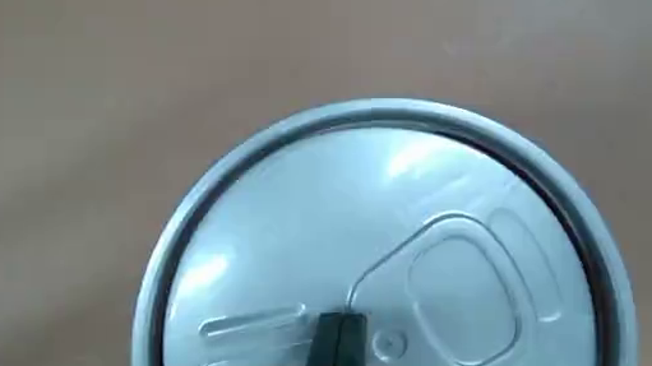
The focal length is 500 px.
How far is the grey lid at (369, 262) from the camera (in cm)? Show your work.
Physical size ~ 15.6 cm
Edge pixels: (160, 243), (627, 287)
Size in the image = sqrt((627 - 160)**2 + (287 - 243)**2) = 469 px
Distance from the camera = focal length * physical size / size in the image = 500 * 15.6 / 469 = 16.6 cm
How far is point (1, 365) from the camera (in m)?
0.345
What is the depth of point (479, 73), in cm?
36.3
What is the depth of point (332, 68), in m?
0.362
